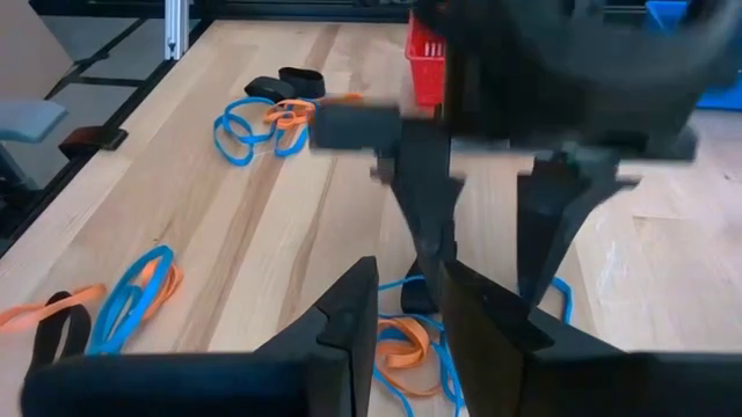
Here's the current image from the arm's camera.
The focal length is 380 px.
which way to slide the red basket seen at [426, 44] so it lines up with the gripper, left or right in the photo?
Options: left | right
left

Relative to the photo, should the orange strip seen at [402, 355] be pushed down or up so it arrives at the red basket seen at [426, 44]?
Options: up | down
up

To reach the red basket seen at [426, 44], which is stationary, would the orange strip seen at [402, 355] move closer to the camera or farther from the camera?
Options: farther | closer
farther

